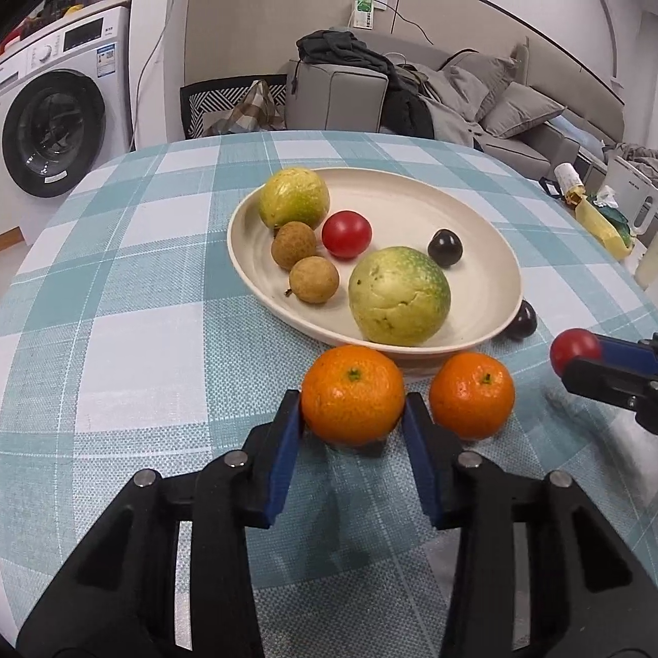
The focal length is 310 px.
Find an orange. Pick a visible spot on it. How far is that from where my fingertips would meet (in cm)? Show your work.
Where the fingertips would meet: pixel (352, 400), depth ≈ 13.1 cm
Orange: pixel (352, 392), depth ≈ 10.4 cm
Ahead = object depth − fingertip depth = 10.4 − 13.1 = -2.7 cm
Right of the fingertips ≈ 0.0 cm
Down from the fingertips ≈ -1.0 cm
Distance = √(ahead² + right² + down²) = √((-2.7)² + 0.0² + (-1.0)²) = 2.9 cm
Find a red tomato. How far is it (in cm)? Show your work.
Pixel: (346, 234)
Edge pixels: (328, 252), (364, 217)
Apparent size = √((364 − 328)² + (252 − 217)²) = 50 px
True size ≈ 3.2 cm
Distance = focal length × true size ÷ apparent size = 310 × 3.2 ÷ 50 = 19.8 cm
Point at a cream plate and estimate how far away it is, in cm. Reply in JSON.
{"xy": [460, 208], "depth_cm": 24.5}
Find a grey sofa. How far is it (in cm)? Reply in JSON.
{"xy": [514, 102], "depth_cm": 107.7}
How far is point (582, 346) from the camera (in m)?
0.12
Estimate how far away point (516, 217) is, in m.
0.32
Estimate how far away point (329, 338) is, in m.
0.13
